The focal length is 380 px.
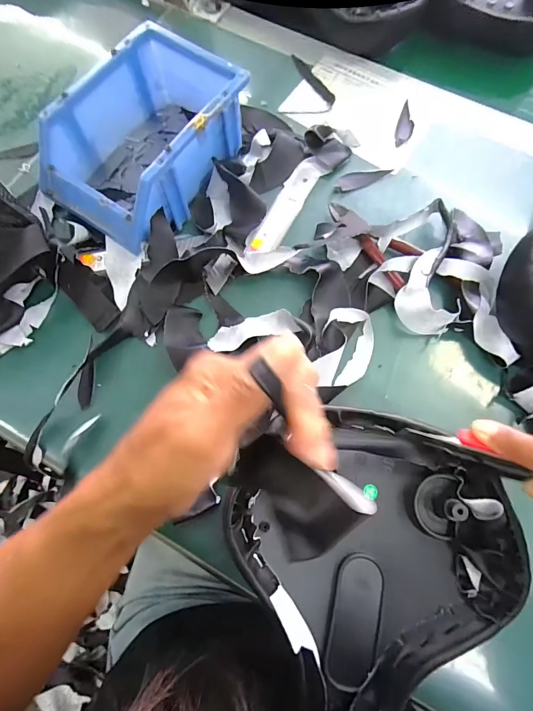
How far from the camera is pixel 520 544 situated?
0.232 metres

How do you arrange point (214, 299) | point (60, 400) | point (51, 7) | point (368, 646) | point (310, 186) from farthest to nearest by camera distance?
1. point (51, 7)
2. point (310, 186)
3. point (214, 299)
4. point (60, 400)
5. point (368, 646)

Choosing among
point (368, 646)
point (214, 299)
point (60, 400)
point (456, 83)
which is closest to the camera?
point (368, 646)

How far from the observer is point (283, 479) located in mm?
169

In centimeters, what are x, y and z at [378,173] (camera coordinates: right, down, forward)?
(11.7, -18.9, 39.2)

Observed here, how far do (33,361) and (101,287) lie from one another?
8.9 cm

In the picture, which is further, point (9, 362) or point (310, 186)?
point (310, 186)

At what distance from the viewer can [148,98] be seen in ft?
1.278

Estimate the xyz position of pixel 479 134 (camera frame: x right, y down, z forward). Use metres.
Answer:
(0.230, -0.239, 0.406)

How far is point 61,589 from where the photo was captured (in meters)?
0.184

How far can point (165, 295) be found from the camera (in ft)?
1.128

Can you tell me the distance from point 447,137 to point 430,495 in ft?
1.219

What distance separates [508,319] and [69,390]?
375mm

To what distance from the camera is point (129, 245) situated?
1.087ft

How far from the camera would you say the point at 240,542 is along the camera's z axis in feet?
0.763

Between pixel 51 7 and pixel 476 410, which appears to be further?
pixel 51 7

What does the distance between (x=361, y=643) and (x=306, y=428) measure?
0.165 m

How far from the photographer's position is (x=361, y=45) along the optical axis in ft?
1.545

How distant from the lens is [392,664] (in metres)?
0.226

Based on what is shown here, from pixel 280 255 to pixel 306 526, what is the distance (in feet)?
0.805

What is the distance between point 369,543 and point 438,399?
14.2 centimetres

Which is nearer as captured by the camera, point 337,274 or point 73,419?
point 73,419

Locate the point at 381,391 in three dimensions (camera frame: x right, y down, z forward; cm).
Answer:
(9.9, 3.1, 32.4)
